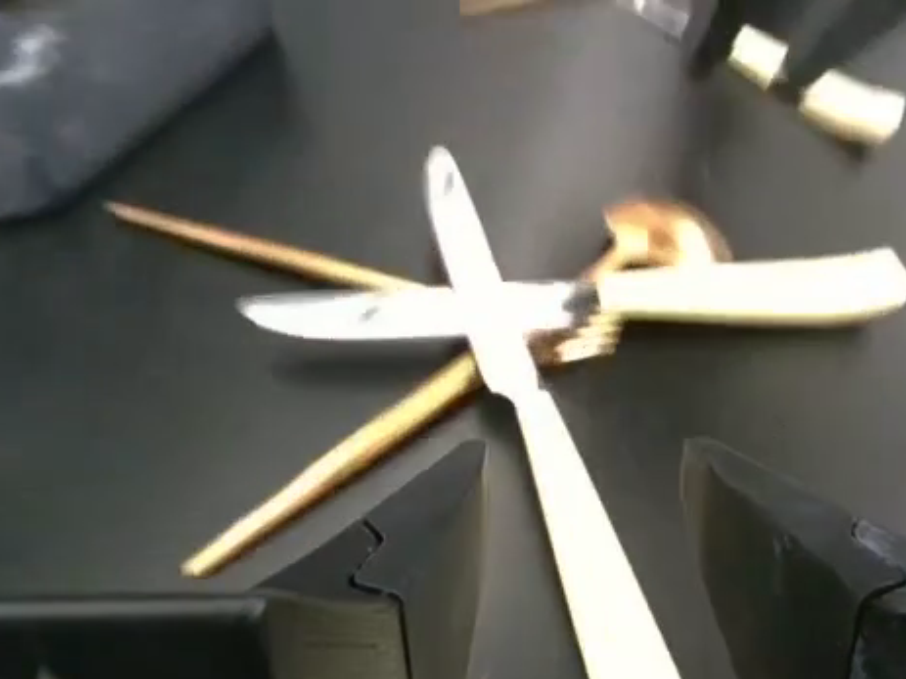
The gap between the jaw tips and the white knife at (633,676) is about 6.5 cm.
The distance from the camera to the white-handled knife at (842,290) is 21.4 cm.
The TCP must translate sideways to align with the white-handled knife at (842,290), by 9.6 cm to the right.
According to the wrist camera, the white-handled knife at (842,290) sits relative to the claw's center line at 0.4 cm up.
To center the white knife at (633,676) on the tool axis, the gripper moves 1.4 cm to the right and 6.2 cm down.
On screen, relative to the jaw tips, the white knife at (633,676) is lower.
